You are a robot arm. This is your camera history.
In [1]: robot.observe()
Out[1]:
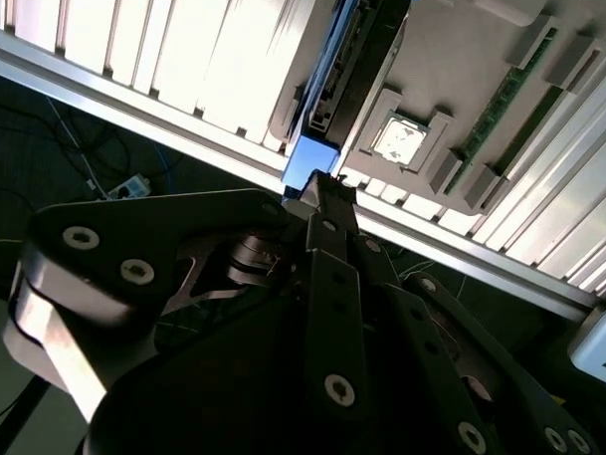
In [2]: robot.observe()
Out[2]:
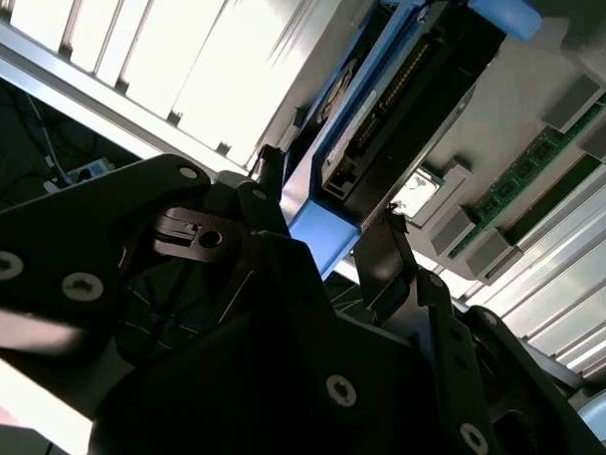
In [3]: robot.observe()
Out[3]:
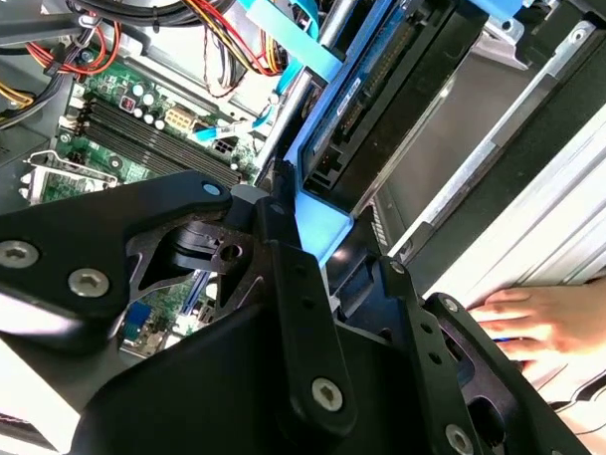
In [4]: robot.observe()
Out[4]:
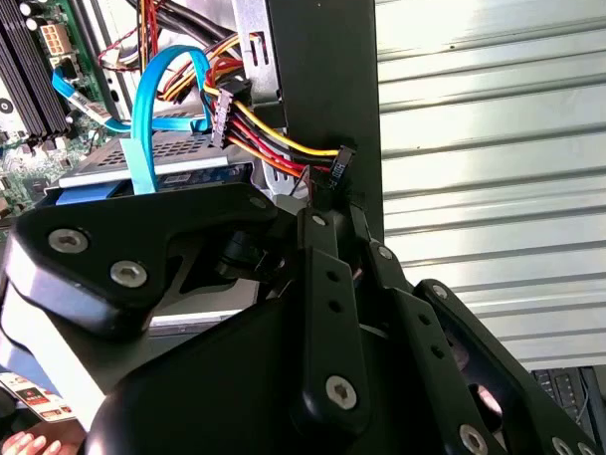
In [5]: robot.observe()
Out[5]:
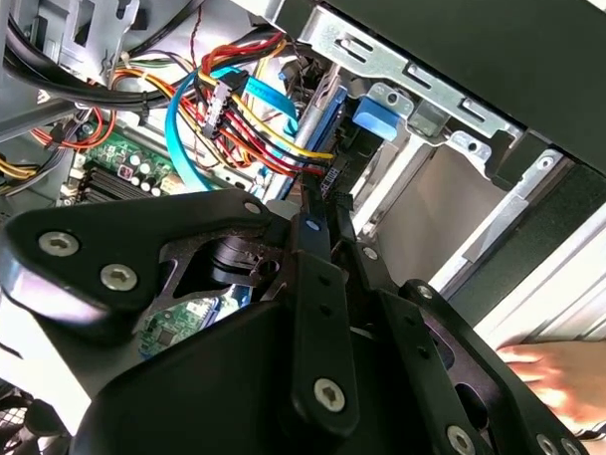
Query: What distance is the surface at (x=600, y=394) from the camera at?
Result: 37.4 centimetres
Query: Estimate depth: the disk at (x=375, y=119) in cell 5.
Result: 14.5 centimetres
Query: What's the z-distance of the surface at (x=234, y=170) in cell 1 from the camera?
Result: 36.0 centimetres
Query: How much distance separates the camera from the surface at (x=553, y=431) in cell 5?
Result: 8.5 centimetres
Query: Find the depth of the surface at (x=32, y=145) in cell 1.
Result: 121.2 centimetres
